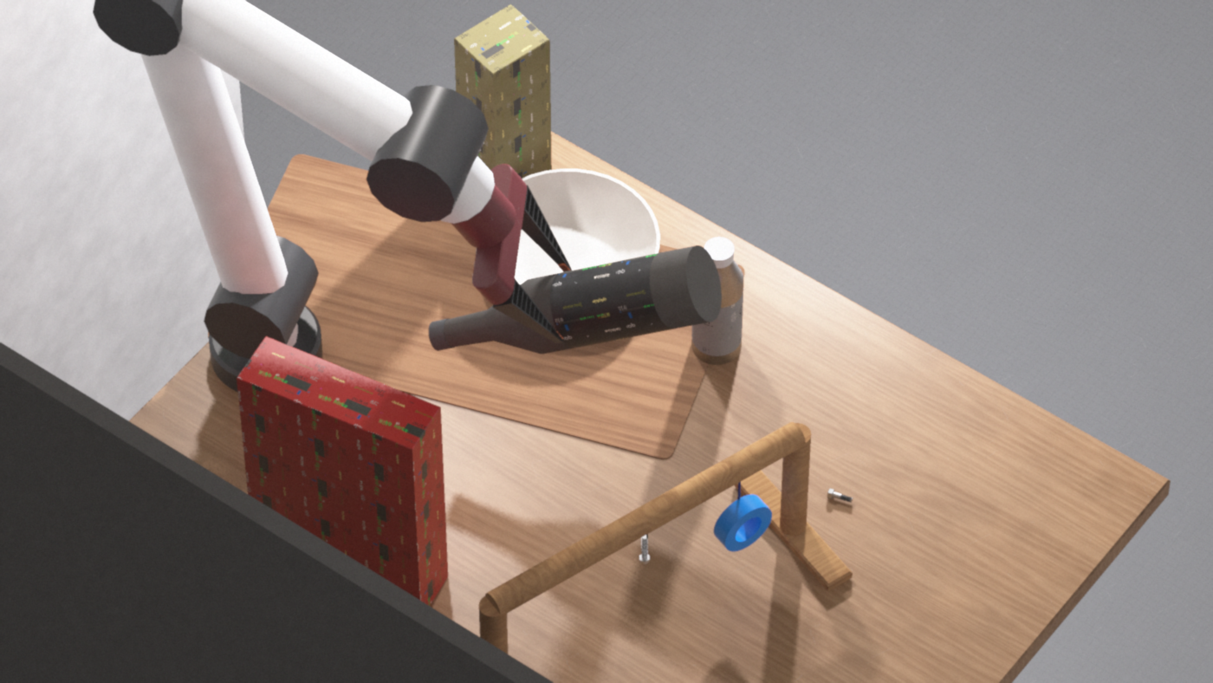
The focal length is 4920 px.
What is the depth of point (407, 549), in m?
4.79
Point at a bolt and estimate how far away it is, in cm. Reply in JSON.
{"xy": [645, 556], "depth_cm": 479.5}
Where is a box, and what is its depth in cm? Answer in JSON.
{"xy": [509, 89], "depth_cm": 507.8}
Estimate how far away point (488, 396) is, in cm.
504.6
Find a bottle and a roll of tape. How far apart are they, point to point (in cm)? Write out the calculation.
Bottle: at (600, 303), depth ≈ 479.6 cm
Roll of tape: at (742, 523), depth ≈ 482.7 cm
Offset across the image ≈ 25.6 cm
Depth offset = 482.7 − 479.6 = 3.1 cm
Total distance = √(offset across the image² + depth offset²) = √(25.6² + 3.1²) = 25.8 cm
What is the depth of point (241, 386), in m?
4.72
